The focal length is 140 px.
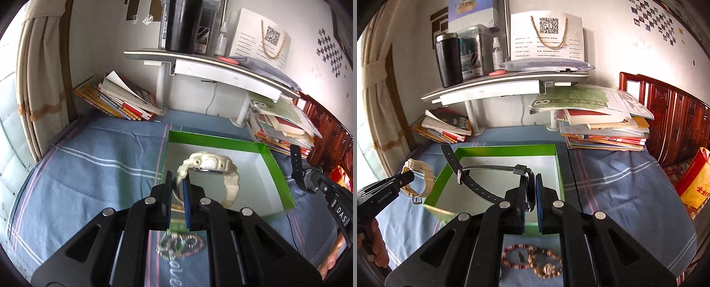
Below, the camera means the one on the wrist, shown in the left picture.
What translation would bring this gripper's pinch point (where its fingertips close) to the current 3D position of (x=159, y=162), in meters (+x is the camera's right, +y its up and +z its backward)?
(-0.040, -0.017, -0.190)

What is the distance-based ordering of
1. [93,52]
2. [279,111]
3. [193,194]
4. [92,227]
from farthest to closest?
[93,52], [279,111], [193,194], [92,227]

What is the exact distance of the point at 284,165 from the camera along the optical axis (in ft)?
1.125

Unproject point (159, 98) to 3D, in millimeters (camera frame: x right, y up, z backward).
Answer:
(-60, 152, -474)

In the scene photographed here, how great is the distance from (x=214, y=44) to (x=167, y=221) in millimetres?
411

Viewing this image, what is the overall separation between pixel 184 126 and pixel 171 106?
152 millimetres

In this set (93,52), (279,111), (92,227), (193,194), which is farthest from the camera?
(93,52)

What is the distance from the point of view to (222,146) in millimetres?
326

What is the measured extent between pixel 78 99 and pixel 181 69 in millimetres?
409

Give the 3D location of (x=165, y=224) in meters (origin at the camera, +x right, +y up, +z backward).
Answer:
(-0.006, -0.047, -0.066)

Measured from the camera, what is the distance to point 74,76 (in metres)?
0.325

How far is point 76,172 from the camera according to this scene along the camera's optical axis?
0.825ft

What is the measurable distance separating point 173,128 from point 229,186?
34.0cm

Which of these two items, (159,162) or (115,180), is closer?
(115,180)

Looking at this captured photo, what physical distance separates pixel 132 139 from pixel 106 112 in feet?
0.537

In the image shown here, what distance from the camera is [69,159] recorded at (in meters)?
0.272

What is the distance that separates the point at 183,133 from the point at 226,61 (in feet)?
0.685

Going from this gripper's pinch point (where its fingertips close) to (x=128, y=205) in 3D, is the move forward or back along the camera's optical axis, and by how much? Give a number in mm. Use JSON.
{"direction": "forward", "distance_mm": 93}

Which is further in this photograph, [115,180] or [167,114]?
[167,114]

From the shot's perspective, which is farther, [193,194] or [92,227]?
[193,194]

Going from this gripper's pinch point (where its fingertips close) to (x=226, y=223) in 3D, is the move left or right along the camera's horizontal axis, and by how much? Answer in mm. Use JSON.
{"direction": "right", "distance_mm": 26}

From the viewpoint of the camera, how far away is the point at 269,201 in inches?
9.84

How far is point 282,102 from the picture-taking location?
366 millimetres

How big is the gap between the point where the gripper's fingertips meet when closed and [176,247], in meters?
0.151

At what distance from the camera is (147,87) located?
513 mm

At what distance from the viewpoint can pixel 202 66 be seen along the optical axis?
0.704ft

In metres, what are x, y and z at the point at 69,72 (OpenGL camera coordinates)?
(-0.334, 0.210, -0.283)
